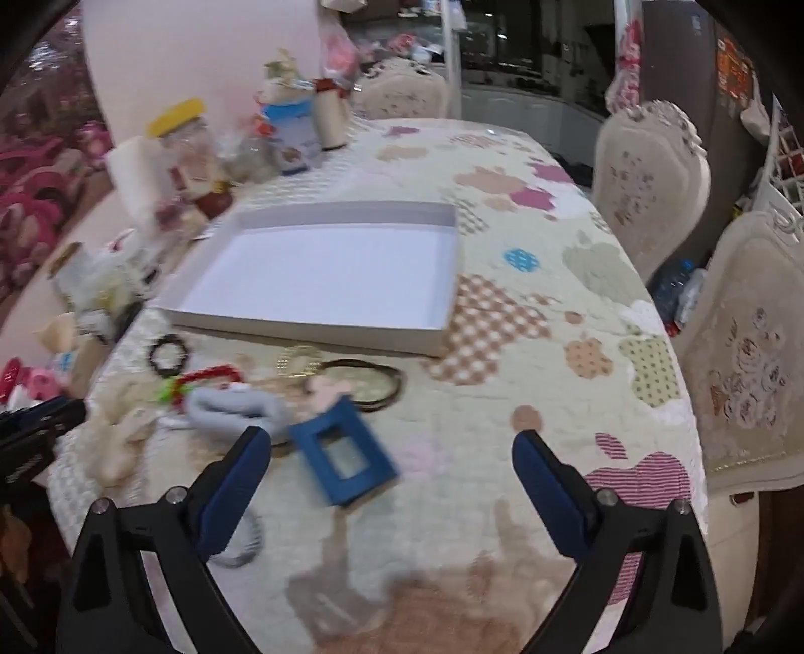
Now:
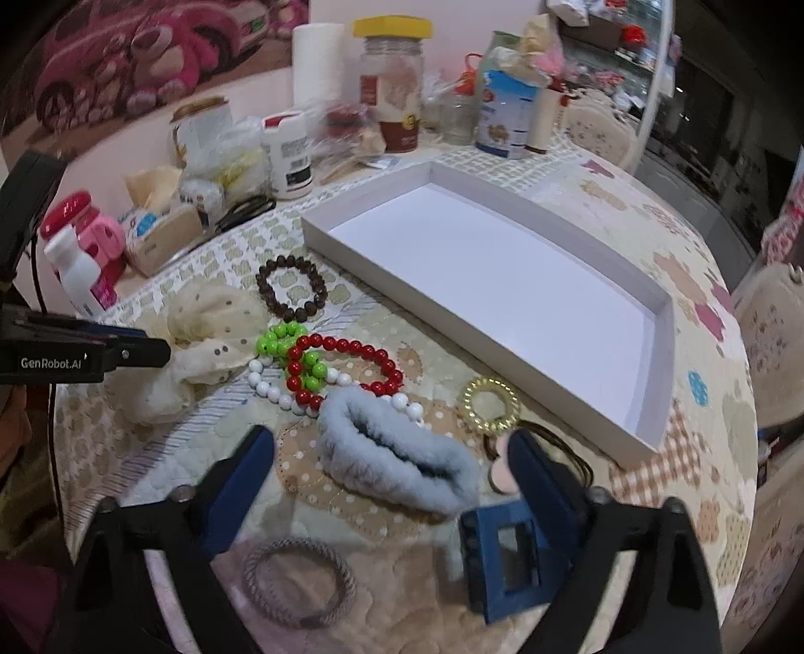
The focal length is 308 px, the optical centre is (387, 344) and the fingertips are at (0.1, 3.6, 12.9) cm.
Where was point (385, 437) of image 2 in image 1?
[218, 405]
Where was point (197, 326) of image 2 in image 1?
[119, 406]
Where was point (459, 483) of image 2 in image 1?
[267, 414]
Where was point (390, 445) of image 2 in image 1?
[221, 409]
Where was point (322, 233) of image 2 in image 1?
[173, 311]
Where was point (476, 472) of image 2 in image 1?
[278, 403]
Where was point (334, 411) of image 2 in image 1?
[191, 405]
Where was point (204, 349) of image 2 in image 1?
[129, 418]
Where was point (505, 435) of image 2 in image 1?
[317, 377]
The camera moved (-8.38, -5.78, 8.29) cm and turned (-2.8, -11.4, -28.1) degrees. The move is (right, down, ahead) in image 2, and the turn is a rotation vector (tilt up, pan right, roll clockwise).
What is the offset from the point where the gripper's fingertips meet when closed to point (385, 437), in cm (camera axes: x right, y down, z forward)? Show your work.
In image 1: (218, 405)
Lens distortion: large, but it mostly cancels out here
Without the rotation = (218, 405) rotated by (2.8, 11.4, 28.1) degrees = (285, 321)
Disparity in y = 321 − 437 = -116 px
Pixels from centre = 321 − 344 = -23 px
Depth = (focal length × move down − pixels from centre × move ahead) ÷ disparity = (308 × (-5.78) − (-23) × 8.29) ÷ (-116) = (-1780.24 − (-190.67)) ÷ (-116) = -1589.57 ÷ (-116) = 13.7 cm
Right of the camera ≈ -0.1 cm
Down from the camera ≈ 4.3 cm
Offset = (right, down, depth) − fingertips = (-0.1, 4.3, 13.7) − (0.1, 3.6, 12.9) = (-0.2, 0.7, 0.8) cm
Between the fingers? maybe
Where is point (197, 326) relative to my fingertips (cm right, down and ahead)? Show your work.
In image 1: (119, 406)
Lens distortion: too large to triangulate
Depth by eye ≈ 18.1 cm
Right of the camera ≈ -12.9 cm
Down from the camera ≈ -1.2 cm
Offset = (right, down, depth) − fingertips = (-12.9, -1.2, 18.1) − (0.1, 3.6, 12.9) = (-13.0, -4.8, 5.2) cm
Between the fingers? no
